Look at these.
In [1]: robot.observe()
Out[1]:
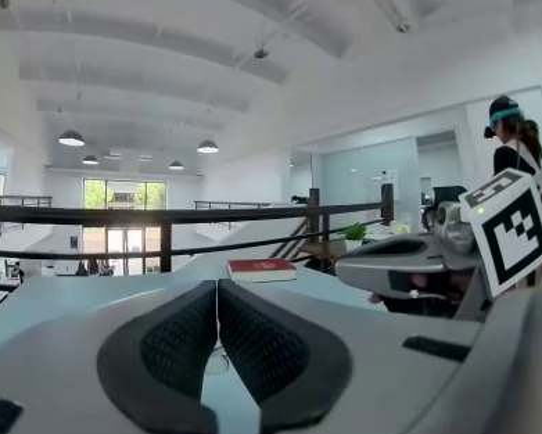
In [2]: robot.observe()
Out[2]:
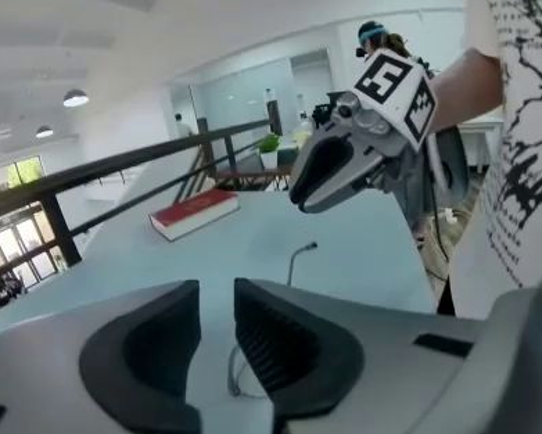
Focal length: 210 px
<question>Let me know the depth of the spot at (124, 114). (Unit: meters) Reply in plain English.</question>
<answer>The depth of the spot at (124, 114) is 3.89 meters.</answer>
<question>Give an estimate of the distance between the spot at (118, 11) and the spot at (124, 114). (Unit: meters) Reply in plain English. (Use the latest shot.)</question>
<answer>The estimated distance from the spot at (124, 114) to the spot at (118, 11) is 2.45 meters.</answer>
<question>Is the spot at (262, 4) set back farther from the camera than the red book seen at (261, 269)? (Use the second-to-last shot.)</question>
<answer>Yes.</answer>
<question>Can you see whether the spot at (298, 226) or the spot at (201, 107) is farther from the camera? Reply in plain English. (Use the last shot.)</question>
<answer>Of the spot at (298, 226) and the spot at (201, 107), the more distant from the viewpoint is the spot at (201, 107).</answer>
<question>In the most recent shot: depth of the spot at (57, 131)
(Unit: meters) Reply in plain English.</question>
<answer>Looking through the camera, the spot at (57, 131) is about 3.72 meters away.</answer>
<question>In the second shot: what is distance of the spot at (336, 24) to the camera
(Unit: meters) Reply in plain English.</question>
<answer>Judging by eye, the spot at (336, 24) is 2.42 meters from the camera.</answer>
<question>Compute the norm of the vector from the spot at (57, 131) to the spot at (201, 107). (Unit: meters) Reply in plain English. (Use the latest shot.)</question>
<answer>Taking depth into account, the spot at (57, 131) and the spot at (201, 107) are 4.57 meters apart.</answer>
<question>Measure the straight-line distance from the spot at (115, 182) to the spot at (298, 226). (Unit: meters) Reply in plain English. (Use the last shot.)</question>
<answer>distance from the spot at (115, 182) to the spot at (298, 226) is roughly 5.60 meters</answer>
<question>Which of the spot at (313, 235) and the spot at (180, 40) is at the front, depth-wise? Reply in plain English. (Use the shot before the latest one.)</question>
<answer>Comparing the spot at (313, 235) and the spot at (180, 40), the smaller distance from the camera belongs to the spot at (313, 235).</answer>
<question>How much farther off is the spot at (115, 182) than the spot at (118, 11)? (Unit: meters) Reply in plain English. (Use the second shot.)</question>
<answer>The additional distance from the camera to the spot at (115, 182), beyond the spot at (118, 11), is 2.24 meters.</answer>
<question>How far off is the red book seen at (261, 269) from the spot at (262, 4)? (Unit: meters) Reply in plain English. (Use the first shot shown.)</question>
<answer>The distance from the spot at (262, 4) to the red book seen at (261, 269) is 3.45 meters.</answer>
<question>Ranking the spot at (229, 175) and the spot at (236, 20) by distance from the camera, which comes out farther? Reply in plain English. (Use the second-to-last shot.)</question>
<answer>When the spot at (229, 175) and the spot at (236, 20) are compared by camera distance, the farther is the spot at (229, 175).</answer>
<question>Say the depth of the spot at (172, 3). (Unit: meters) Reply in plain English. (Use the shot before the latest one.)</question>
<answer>The depth at the spot at (172, 3) is 1.86 meters.</answer>
